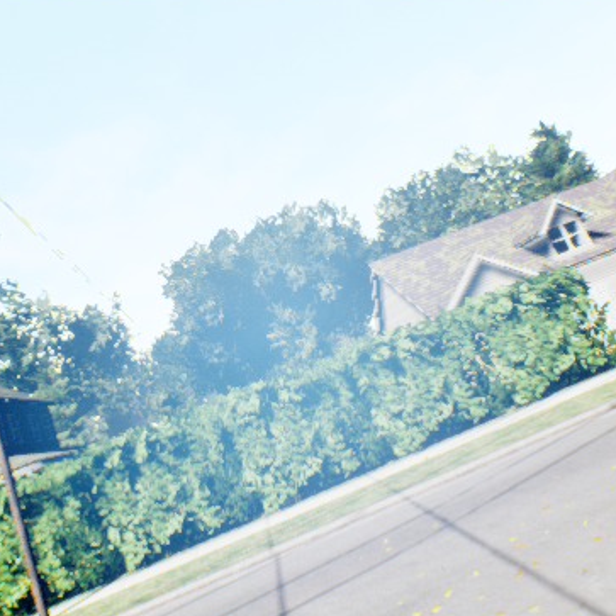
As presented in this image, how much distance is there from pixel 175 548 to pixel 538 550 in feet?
35.5

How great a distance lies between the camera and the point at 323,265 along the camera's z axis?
7507 centimetres

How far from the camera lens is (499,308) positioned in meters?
15.5

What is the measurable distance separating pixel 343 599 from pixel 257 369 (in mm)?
59076

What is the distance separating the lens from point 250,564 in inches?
408

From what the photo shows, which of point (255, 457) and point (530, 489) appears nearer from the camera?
point (530, 489)

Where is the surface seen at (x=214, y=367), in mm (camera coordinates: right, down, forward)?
(-10890, 6751, 61806)

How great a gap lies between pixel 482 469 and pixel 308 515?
383 cm

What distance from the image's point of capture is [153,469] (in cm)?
1360

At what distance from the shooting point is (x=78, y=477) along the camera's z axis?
44.7 ft

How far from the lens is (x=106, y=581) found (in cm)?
1389

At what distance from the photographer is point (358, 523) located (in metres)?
10.5

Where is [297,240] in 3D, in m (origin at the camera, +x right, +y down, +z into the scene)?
(-1.65, -9.21, 73.14)

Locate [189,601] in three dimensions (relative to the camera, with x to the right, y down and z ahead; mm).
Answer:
(-2105, 5083, 9592)

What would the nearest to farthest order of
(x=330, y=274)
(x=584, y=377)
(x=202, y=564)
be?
1. (x=202, y=564)
2. (x=584, y=377)
3. (x=330, y=274)

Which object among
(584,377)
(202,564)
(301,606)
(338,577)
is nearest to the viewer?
(301,606)

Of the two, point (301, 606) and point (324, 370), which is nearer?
point (301, 606)

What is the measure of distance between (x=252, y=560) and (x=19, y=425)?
2391 cm

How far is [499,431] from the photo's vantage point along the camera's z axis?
13.1m

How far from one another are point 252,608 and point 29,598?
8227 mm

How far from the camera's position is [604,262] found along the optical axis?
27624 mm

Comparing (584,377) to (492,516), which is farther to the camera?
(584,377)

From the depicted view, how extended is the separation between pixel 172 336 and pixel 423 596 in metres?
64.2
